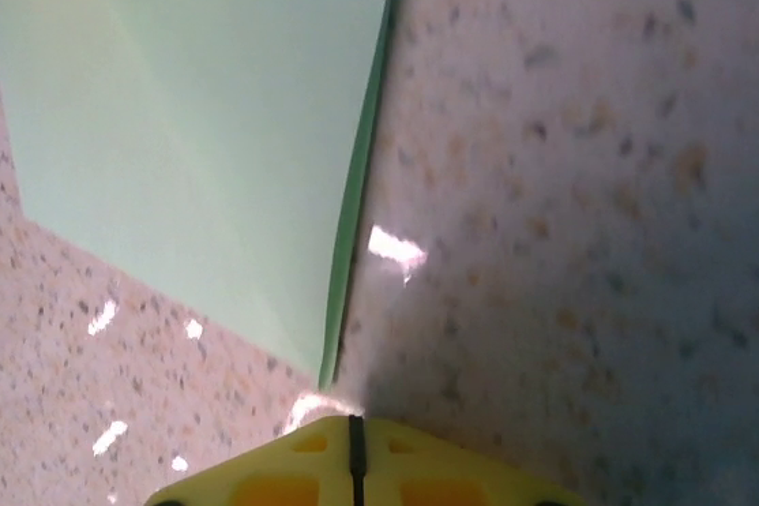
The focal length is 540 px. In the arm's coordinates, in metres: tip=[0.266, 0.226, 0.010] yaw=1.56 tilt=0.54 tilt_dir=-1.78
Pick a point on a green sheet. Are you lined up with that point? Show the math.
Green sheet: at (190, 60)
Spot straight below the gripper: (368, 433)
Offset right in the image: about -0.033 m
Offset up in the image: about 0.064 m
Image right, in the arm's axes = (cos(yaw), sin(yaw)) = (cos(1.56), sin(1.56)) = (0.011, 1.000)
Image up, in the arm's axes = (-sin(yaw), cos(yaw)) = (-1.000, 0.011)
Move = offset right * image right + offset up * image up = -0.033 * (0.011, 1.000) + 0.064 * (-1.000, 0.011) = (-0.064, -0.032) m
New position = tip + move = (0.266, 0.226) + (-0.064, -0.032) = (0.202, 0.194) m
Distance to move = sqrt((-0.064)^2 + (-0.032)^2) = 0.072 m
Lined up (within 0.02 m)? 0.072 >= 0.02, so no
